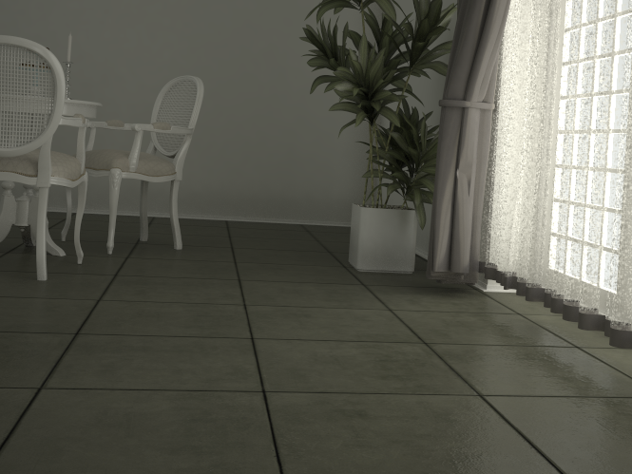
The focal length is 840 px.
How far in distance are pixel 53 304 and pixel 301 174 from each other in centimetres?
395

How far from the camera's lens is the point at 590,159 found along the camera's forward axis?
119 inches

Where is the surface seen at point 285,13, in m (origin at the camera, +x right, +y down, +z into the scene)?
(-0.26, -1.88, 6.93)

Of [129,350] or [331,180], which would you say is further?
[331,180]

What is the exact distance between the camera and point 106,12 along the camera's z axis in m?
6.76

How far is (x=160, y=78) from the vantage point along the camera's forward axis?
687 centimetres

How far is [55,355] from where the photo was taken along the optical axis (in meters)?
2.61

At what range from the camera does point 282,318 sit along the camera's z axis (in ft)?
10.9

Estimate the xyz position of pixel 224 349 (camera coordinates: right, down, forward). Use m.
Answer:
(-0.29, 0.36, 2.81)

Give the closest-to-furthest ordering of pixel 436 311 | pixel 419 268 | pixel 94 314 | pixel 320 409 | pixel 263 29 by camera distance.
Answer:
pixel 320 409, pixel 94 314, pixel 436 311, pixel 419 268, pixel 263 29

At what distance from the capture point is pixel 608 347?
3167 mm

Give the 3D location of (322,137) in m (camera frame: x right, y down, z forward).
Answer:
(0.06, -0.85, 7.10)

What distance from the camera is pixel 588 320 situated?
2.96 m

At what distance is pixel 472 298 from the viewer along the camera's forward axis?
13.2 ft

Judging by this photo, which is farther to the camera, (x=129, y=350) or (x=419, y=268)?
(x=419, y=268)

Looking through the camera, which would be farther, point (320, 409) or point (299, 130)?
point (299, 130)

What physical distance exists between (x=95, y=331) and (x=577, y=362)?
64.7 inches

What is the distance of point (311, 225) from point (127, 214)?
59.3 inches

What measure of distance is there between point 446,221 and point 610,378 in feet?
4.72

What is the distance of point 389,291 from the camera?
161 inches

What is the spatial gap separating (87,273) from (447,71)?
1.97m

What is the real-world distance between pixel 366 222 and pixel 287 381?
7.38 ft

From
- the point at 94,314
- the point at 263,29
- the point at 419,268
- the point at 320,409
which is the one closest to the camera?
the point at 320,409
